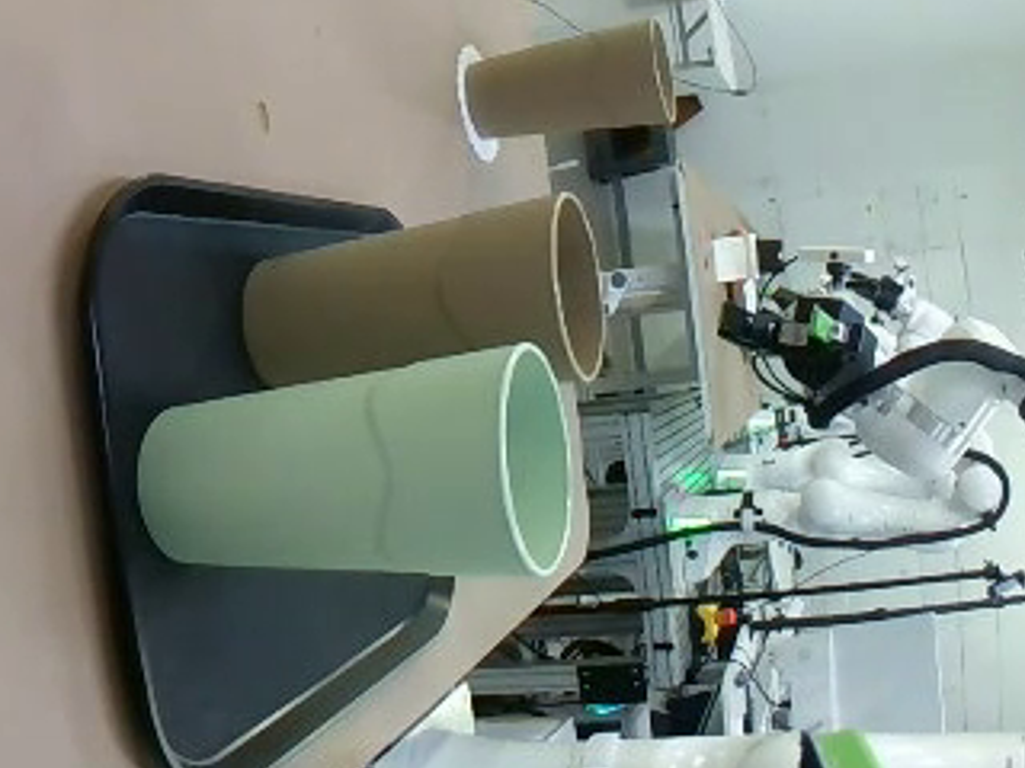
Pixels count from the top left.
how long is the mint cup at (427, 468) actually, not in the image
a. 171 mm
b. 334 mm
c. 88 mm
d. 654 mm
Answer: a.
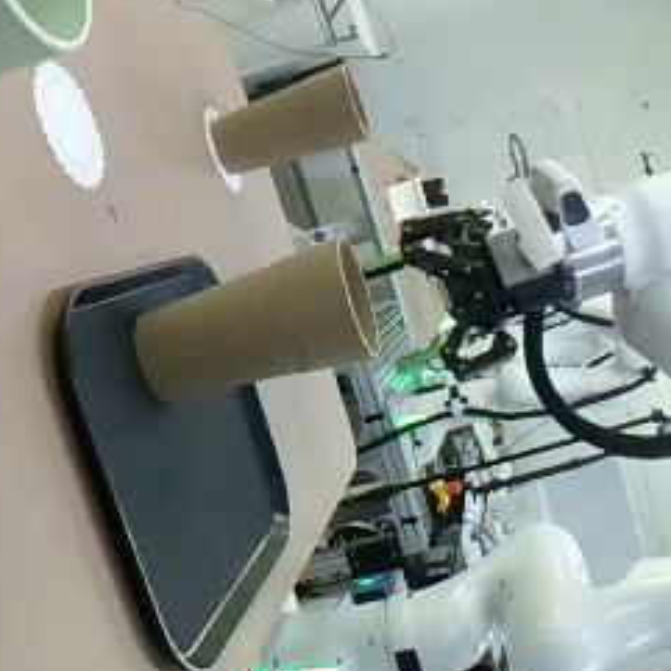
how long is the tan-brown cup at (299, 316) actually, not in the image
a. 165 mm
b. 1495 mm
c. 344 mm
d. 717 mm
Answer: a.
